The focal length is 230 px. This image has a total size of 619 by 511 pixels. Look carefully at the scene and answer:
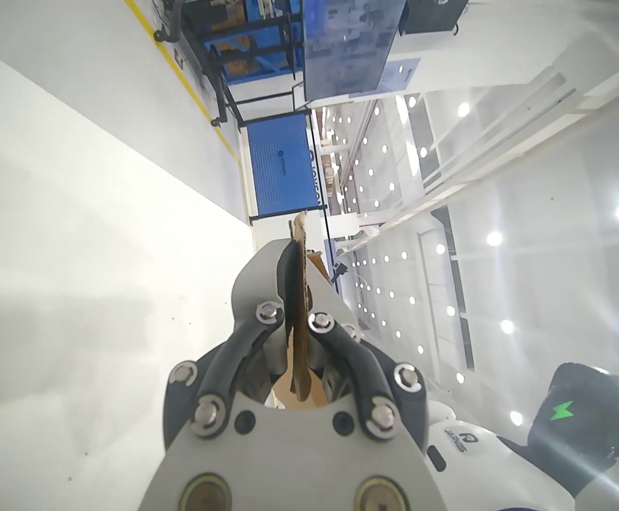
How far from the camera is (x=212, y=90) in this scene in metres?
2.51

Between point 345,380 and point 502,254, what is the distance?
4933 millimetres

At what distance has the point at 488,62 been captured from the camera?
8.431 feet

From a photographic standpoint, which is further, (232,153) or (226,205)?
(232,153)

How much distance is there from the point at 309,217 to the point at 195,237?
3.03 meters

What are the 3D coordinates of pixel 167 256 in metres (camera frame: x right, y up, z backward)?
(-0.208, 0.005, -0.371)

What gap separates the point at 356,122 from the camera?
194.65 inches

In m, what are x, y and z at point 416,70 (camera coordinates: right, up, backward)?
(1.528, 2.394, -2.776)

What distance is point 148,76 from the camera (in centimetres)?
132.7

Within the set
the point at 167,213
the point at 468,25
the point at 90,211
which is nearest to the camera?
the point at 90,211

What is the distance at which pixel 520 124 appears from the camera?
286.3 cm

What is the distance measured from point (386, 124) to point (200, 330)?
598.3 cm

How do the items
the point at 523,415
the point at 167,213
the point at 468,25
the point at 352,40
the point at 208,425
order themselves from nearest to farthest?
the point at 208,425, the point at 167,213, the point at 352,40, the point at 468,25, the point at 523,415

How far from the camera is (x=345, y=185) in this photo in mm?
6518

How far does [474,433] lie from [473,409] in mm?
5713

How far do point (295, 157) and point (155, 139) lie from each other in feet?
8.02

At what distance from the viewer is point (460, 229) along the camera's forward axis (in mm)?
4459

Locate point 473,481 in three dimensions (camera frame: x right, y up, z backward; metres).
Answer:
(0.315, -0.392, -0.365)

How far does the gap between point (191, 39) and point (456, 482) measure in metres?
2.75

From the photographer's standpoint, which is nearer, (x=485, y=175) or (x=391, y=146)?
(x=485, y=175)

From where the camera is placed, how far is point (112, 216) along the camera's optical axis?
0.862 feet

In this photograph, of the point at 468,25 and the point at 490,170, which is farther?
the point at 490,170

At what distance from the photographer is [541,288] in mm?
3093
